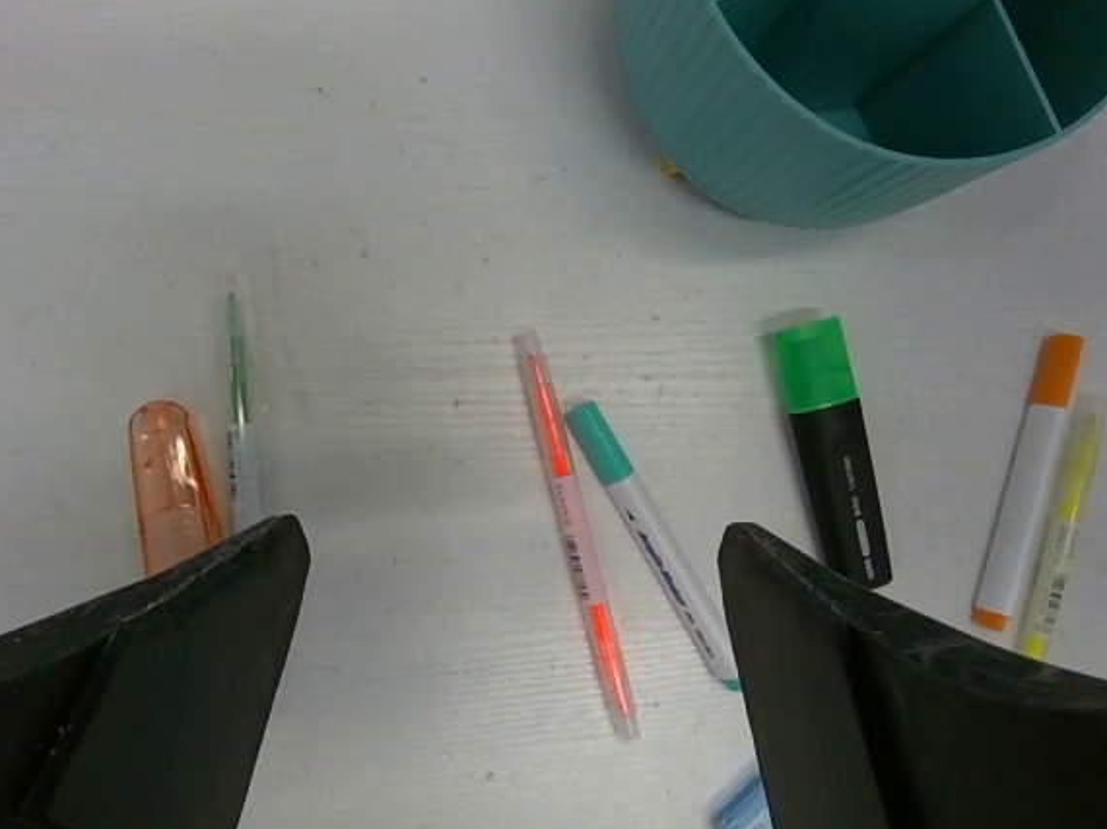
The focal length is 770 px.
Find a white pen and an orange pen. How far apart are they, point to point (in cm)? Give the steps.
White pen: pixel (700, 614), depth ≈ 29.1 cm
Orange pen: pixel (540, 395), depth ≈ 27.8 cm
Offset across the image ≈ 10.3 cm
Depth offset = 29.1 - 27.8 = 1.3 cm
Straight-line distance = sqrt(offset across the image^2 + depth offset^2) = sqrt(10.3^2 + 1.3^2) = 10.4 cm
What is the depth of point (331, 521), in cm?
27.3
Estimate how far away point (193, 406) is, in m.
0.266
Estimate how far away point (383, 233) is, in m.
0.275
